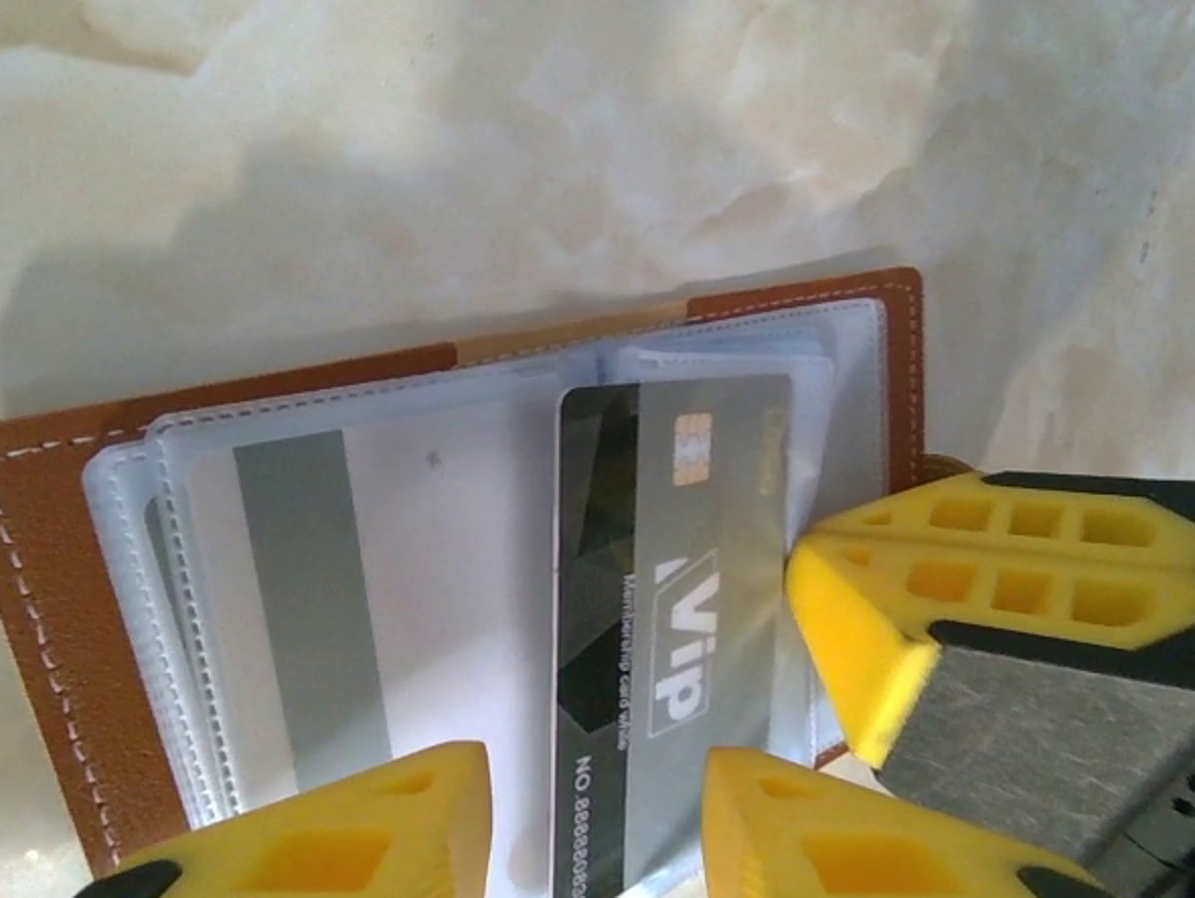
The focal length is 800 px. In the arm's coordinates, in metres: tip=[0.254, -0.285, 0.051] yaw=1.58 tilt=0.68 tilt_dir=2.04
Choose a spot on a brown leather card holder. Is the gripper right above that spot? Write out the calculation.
Brown leather card holder: at (37, 590)
Spot straight below the gripper: (489, 705)
Offset right in the picture ≈ -0.052 m
Offset up in the picture ≈ 0.023 m
Picture right, in the arm's axes = (cos(yaw), sin(yaw)) = (cos(1.58), sin(1.58)) = (-0.009, 1.000)
Picture up, in the arm's axes = (-sin(yaw), cos(yaw)) = (-1.000, -0.009)
Move = offset right × picture right + offset up × picture up = -0.052 × (-0.009, 1.000) + 0.023 × (-1.000, -0.009) = (-0.023, -0.052) m
Goal = tip + move = (0.254, -0.285) + (-0.023, -0.052) = (0.231, -0.337) m
Length of the move = √((-0.023)² + (-0.052)²) = 0.057 m
Lined up (within 0.02 m)? 0.057 ≥ 0.02, so no
